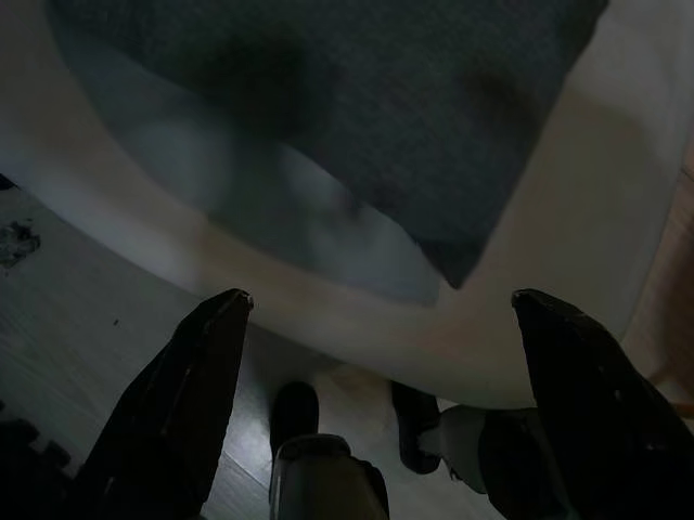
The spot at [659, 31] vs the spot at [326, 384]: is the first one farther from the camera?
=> No.
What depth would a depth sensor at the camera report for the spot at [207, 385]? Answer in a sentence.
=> The camera sees the spot at [207, 385] at a depth of 8.3 centimeters.
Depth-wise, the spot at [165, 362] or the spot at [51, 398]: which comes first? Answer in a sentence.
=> In the comparison between the spot at [165, 362] and the spot at [51, 398], the closer to the camera is the spot at [165, 362].
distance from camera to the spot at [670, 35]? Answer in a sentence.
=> The spot at [670, 35] appears at a camera distance of 33.3 centimeters.
